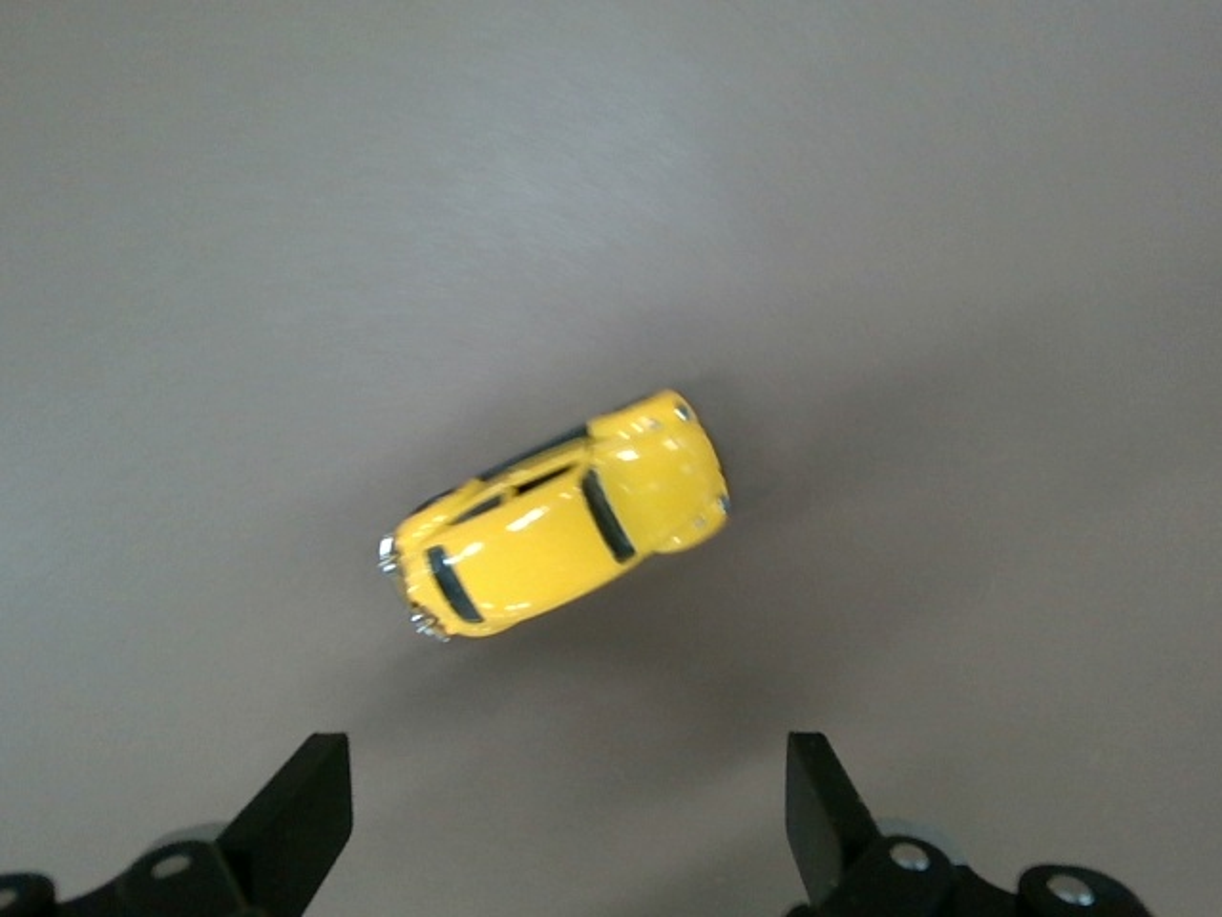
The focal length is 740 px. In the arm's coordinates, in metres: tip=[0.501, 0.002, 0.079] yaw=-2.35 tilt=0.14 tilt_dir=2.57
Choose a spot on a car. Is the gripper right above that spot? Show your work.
Car: pixel (558, 539)
Spot straight below the gripper: (578, 594)
Gap right in the picture ≈ -0.003 m
Gap up in the picture ≈ 0.029 m
Picture right, in the arm's axes = (cos(yaw), sin(yaw)) = (cos(-2.35), sin(-2.35)) = (-0.703, -0.711)
Picture up, in the arm's axes = (-sin(yaw), cos(yaw)) = (0.711, -0.703)
Move = gap right × picture right + gap up × picture up = -0.003 × (-0.703, -0.711) + 0.029 × (0.711, -0.703) = (0.023, -0.018) m
New position = tip + move = (0.501, 0.002) + (0.023, -0.018) = (0.524, -0.016) m
Distance to move = √(0.023² + (-0.018)²) = 0.029 m
Lined up (within 0.02 m)? 0.029 ≥ 0.02, so no
